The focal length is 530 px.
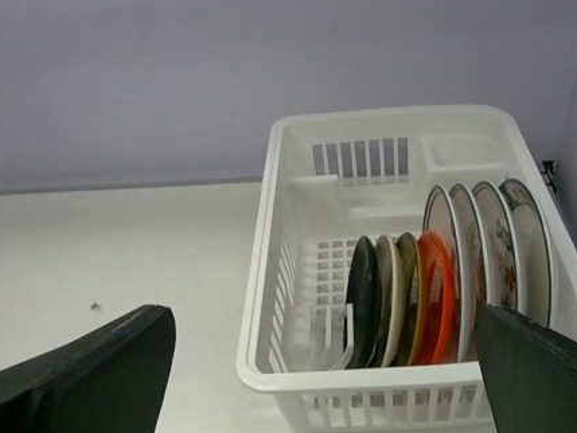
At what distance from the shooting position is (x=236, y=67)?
2.614 feet

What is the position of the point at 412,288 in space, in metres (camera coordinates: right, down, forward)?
(0.116, 0.067, 0.486)

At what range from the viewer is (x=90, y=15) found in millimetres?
772

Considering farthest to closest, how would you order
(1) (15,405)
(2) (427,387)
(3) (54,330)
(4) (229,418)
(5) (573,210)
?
(5) (573,210) > (3) (54,330) > (4) (229,418) > (2) (427,387) > (1) (15,405)

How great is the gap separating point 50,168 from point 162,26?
0.357 meters

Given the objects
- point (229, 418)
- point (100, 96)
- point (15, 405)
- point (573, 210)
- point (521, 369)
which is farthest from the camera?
point (100, 96)

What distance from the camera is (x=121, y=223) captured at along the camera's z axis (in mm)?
841

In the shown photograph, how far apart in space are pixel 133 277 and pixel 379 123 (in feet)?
1.315

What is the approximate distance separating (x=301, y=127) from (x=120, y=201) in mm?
345

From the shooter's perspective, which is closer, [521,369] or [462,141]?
[521,369]

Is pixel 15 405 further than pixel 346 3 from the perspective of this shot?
No

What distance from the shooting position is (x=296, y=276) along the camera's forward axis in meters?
0.689

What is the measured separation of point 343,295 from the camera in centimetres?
65.7

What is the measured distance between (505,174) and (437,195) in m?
0.160

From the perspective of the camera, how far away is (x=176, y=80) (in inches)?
32.34

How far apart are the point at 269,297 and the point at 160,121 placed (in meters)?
0.459

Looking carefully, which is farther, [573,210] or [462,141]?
[573,210]

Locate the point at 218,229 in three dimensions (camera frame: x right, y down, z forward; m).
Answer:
(-0.103, 0.020, 0.798)

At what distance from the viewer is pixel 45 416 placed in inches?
3.35

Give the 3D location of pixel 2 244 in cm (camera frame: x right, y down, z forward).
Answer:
(-44.5, 4.4, 84.8)

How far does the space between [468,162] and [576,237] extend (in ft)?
0.682

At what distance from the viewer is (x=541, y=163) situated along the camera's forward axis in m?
0.835

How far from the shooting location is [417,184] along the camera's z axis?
2.438ft
